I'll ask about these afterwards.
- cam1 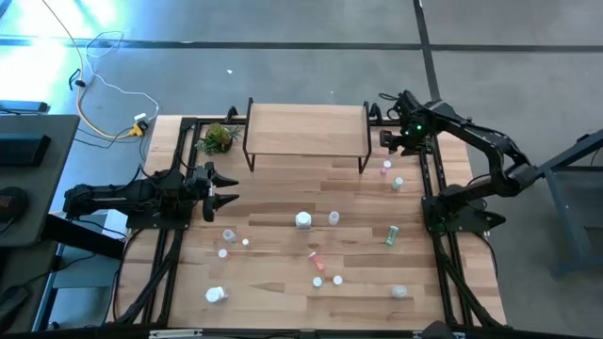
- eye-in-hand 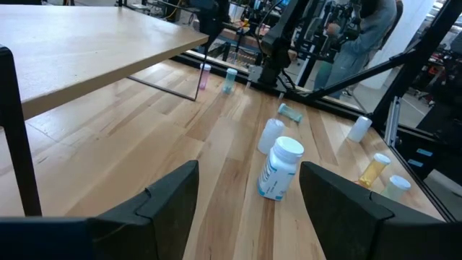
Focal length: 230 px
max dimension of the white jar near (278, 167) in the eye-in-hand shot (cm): 9.2
